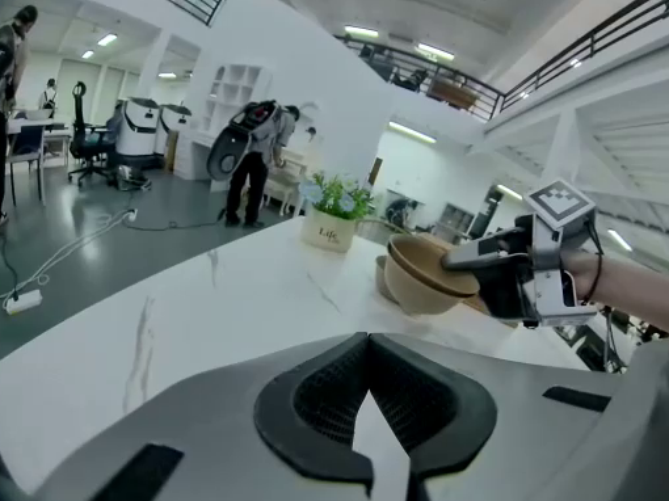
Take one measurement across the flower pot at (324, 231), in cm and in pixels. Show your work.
True size ~ 11.6 cm
Edges: (303, 223), (352, 239)
Size in the image = sqrt((352 - 303)**2 + (239 - 223)**2) = 52 px
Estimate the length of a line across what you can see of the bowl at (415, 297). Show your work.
True size ~ 8.3 cm
Edges: (385, 276), (445, 311)
Size in the image = sqrt((445 - 385)**2 + (311 - 276)**2) = 69 px
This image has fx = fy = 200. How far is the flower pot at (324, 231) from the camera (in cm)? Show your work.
Depth = focal length * true size / size in the image = 200 * 11.6 / 52 = 44.6 cm
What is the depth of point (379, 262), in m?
0.355
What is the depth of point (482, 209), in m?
4.390
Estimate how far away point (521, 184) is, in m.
4.162
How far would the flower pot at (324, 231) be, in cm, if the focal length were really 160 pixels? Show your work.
Depth = focal length * true size / size in the image = 160 * 11.6 / 52 = 35.7 cm
